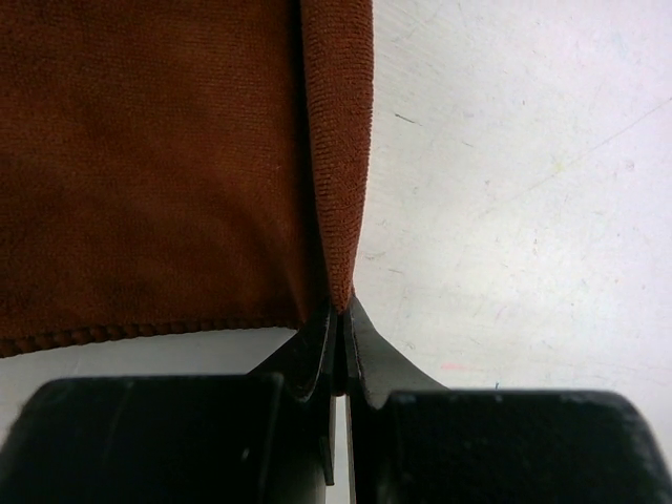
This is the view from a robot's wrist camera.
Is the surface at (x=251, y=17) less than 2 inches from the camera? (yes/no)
No
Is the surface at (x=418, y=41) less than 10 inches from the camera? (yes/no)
Yes
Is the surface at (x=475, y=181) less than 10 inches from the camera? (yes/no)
Yes
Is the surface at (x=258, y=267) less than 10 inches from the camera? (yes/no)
Yes
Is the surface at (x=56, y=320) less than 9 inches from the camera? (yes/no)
Yes
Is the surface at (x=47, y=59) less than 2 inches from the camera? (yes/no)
No
